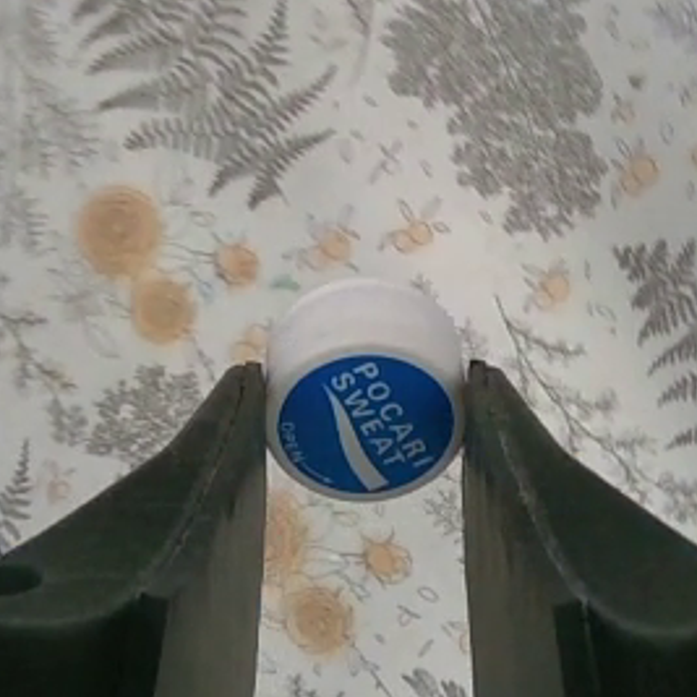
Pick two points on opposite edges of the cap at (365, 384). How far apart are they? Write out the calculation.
Actual span ≈ 3.2 cm
Edges: (365, 280), (365, 499)
Apparent span = 499 − 280 = 219 px
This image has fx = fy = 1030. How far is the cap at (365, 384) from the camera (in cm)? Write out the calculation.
Distance = focal length × actual span ÷ apparent span = 1030 × 3.2 ÷ 219 = 15.1 cm
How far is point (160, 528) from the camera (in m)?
0.086
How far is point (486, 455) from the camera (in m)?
0.110
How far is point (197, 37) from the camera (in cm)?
45.7
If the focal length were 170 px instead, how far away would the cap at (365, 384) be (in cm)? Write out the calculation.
Distance = focal length × actual span ÷ apparent span = 170 × 3.2 ÷ 219 = 2.5 cm
